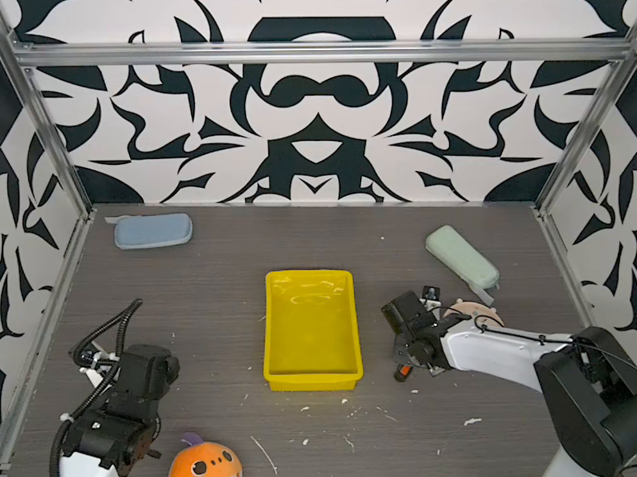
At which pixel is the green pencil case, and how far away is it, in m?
(473, 268), 1.085 m
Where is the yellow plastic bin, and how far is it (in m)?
(312, 340), 1.004 m
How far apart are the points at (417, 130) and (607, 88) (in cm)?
38.5
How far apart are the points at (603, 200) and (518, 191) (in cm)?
21.7
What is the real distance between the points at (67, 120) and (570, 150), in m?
1.16
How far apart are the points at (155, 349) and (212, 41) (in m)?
0.62
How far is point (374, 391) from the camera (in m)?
0.93
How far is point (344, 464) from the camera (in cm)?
84.2
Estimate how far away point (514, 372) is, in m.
0.58
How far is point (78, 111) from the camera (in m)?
1.07
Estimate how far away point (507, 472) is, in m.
0.83
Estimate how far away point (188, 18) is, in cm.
92.1
